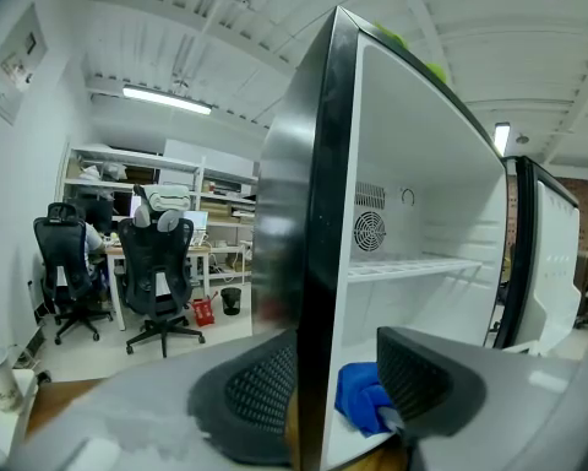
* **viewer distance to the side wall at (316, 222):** 10.3 centimeters.
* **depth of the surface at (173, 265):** 133.3 centimeters.
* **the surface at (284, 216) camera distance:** 12.3 centimeters.
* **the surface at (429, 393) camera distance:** 4.4 centimeters.
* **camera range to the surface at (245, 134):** 341.9 centimeters.
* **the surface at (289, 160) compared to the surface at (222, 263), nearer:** The surface at (289, 160).
